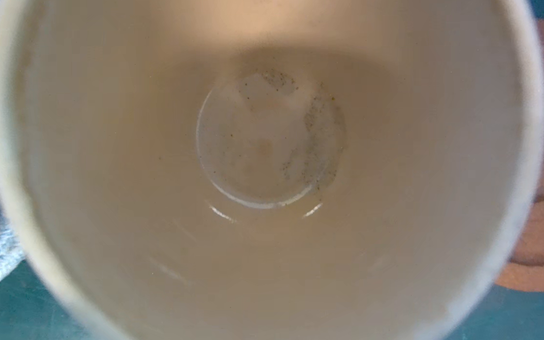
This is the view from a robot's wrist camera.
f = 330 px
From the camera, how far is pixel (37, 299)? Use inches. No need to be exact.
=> 5 inches.
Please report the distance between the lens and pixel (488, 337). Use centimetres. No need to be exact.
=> 15 centimetres.
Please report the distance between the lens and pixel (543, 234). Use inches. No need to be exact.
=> 6 inches.
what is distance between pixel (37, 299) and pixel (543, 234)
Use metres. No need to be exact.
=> 0.22 metres.
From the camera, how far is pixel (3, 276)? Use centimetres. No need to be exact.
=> 13 centimetres.
